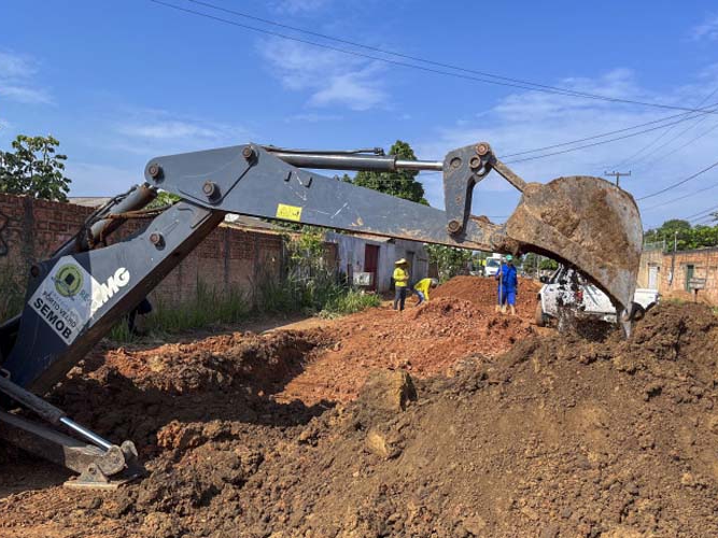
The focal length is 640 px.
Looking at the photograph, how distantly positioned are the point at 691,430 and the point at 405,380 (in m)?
1.91

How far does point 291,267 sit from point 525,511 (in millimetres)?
14716

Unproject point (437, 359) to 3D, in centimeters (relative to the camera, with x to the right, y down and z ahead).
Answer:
(117, 135, 952)

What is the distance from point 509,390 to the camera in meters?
4.28

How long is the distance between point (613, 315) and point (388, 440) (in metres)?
8.49

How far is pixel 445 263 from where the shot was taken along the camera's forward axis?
3628cm

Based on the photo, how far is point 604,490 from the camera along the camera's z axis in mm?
3367

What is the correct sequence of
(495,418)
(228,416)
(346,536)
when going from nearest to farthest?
(346,536) < (495,418) < (228,416)

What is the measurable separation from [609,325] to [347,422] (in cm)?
221

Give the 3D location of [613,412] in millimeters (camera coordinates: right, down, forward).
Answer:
(1532, 866, 3863)

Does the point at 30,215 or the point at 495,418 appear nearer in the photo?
the point at 495,418

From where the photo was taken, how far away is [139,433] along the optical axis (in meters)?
4.88

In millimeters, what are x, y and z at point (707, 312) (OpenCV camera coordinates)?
(2653, 332, 4875)

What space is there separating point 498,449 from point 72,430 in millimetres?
2757

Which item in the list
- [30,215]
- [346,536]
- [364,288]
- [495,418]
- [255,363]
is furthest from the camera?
[364,288]

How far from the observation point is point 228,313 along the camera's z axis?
14188 mm

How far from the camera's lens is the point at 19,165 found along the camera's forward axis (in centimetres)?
1335

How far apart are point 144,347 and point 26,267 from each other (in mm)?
2097

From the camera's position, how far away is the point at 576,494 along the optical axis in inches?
133

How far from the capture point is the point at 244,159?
14.4 ft

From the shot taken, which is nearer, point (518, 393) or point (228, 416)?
point (518, 393)

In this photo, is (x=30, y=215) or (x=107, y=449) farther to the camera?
(x=30, y=215)

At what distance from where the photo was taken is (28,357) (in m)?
4.63
